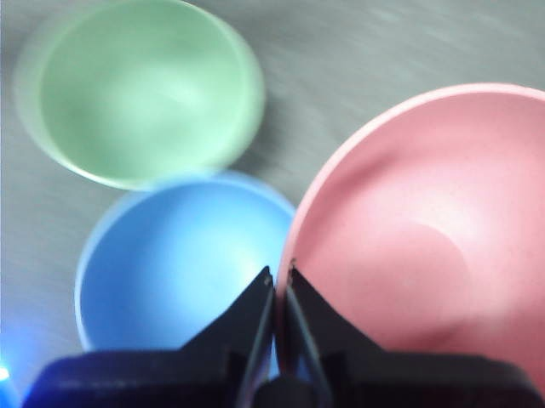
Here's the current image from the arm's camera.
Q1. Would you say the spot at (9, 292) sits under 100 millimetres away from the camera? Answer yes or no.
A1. no

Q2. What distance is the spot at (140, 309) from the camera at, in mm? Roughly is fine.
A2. 267

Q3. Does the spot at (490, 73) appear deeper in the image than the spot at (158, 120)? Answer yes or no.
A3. yes

